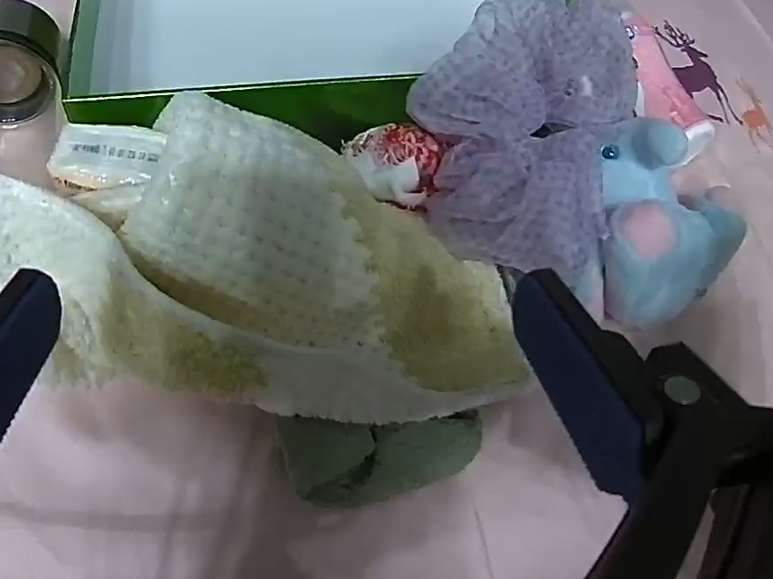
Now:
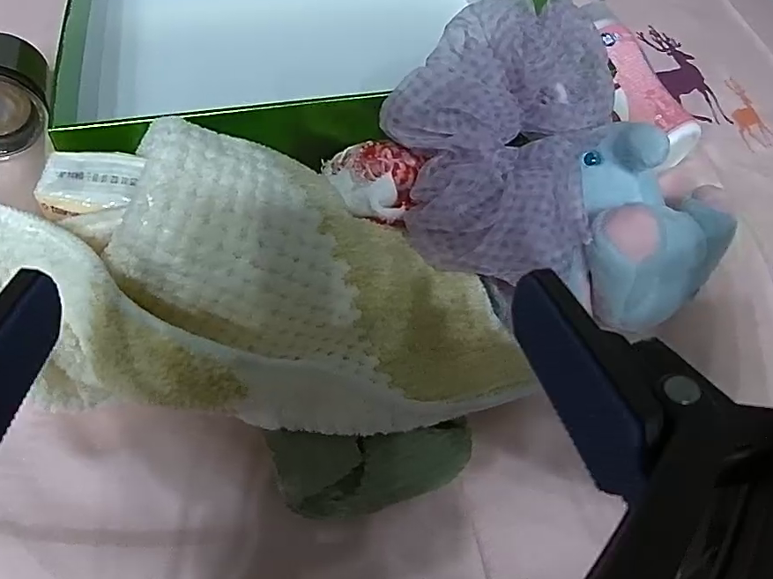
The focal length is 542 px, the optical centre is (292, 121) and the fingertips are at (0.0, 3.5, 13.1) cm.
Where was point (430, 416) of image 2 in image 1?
[444, 406]
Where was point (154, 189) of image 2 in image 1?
[177, 167]
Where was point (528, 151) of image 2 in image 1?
[551, 143]
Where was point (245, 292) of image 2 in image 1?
[265, 275]
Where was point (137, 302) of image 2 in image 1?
[154, 283]
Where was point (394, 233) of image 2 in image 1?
[415, 219]
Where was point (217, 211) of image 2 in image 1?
[240, 192]
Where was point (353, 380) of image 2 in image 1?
[368, 368]
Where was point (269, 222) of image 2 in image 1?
[292, 204]
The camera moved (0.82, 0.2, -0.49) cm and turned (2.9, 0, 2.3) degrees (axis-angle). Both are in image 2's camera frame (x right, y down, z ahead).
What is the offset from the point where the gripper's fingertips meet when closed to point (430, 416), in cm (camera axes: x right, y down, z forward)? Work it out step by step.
Match in image 1: (444, 406)
Lens distortion: too large to triangulate
Depth by eye ≈ 14.7 cm
Right of the camera ≈ 4.3 cm
Down from the camera ≈ 9.2 cm
Offset = (right, down, depth) − fingertips = (4.3, 9.2, 14.7) − (0.0, 3.5, 13.1) = (4.3, 5.7, 1.6) cm
Between the fingers? no
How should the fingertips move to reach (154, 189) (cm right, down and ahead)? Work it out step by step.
Match in image 1: (177, 167)
Lens distortion: small
Corrected for the turn = (177, 167) rotated by (-2.9, 0, -2.3) degrees = (179, 199)
Shift in x = 179 − 154 = 25 px
Pixels from centre = 179 − 292 = -113 px
Depth = (focal length × move right − pixels from centre × move ahead) / shift = (542 × 0.82 − (-113) × (-0.49)) / 25 = (444.44 − 55.37) / 25 = 389.07 / 25 = 15.6 cm
Right of the camera = (x − centre x) × depth / focal length = (154 − 292) × 15.6 / 542 = -4.0 cm
Down from the camera = (y − centre y) × depth / focal length = (189 − 121) × 15.6 / 542 = 2.0 cm
Offset = (right, down, depth) − fingertips = (-4.0, 2.0, 15.6) − (0.0, 3.5, 13.1) = (-4.0, -1.5, 2.5) cm
Between the fingers? no
